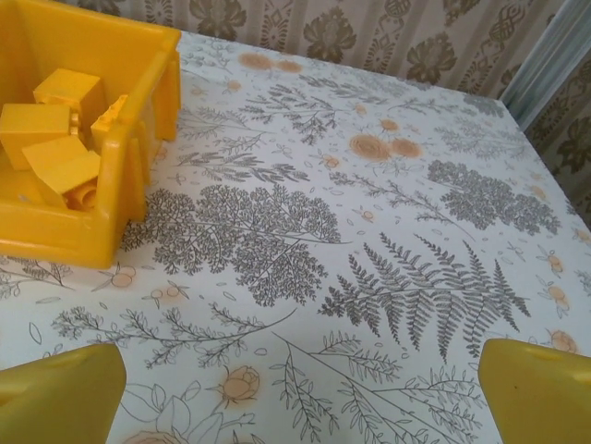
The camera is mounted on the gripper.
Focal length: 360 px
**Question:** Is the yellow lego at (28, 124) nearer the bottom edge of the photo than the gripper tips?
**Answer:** no

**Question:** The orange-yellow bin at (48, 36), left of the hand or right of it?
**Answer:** left

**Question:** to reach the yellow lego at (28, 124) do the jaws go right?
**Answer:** no

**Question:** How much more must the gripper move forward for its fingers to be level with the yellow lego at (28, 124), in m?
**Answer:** approximately 0.166 m

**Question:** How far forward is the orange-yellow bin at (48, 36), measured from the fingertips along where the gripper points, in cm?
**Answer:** approximately 21.4 cm

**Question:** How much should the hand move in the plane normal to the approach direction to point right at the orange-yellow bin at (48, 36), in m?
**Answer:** left 0.175 m; up 0.084 m

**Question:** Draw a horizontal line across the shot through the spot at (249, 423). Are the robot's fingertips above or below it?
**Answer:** above

